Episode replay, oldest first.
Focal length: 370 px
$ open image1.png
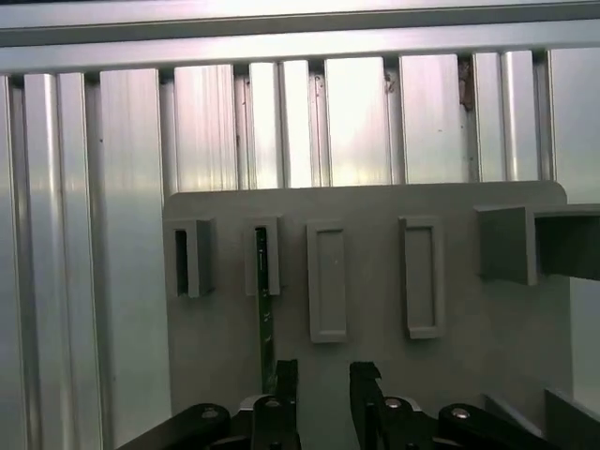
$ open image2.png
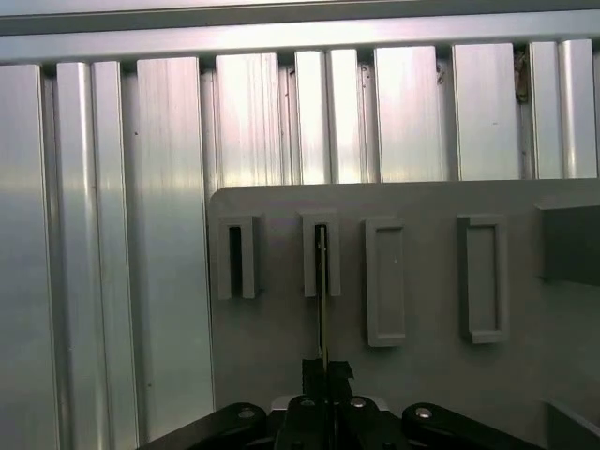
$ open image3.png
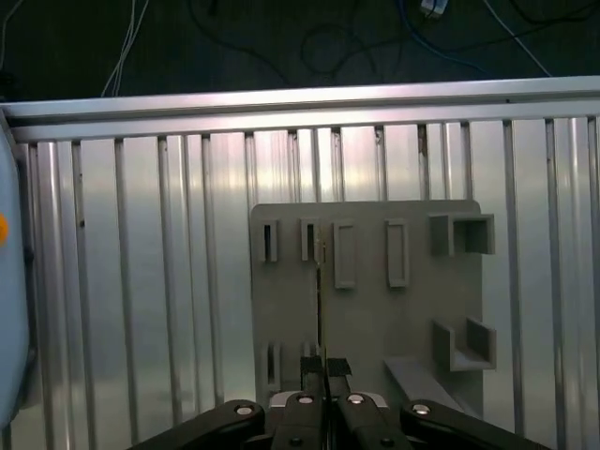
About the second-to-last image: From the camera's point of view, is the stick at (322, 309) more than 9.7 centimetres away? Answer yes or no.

Yes

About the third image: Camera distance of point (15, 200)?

About 31 centimetres

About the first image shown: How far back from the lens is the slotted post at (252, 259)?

About 17 centimetres

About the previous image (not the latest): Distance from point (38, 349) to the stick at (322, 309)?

About 14 centimetres

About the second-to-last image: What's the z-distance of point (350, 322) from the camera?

About 18 centimetres

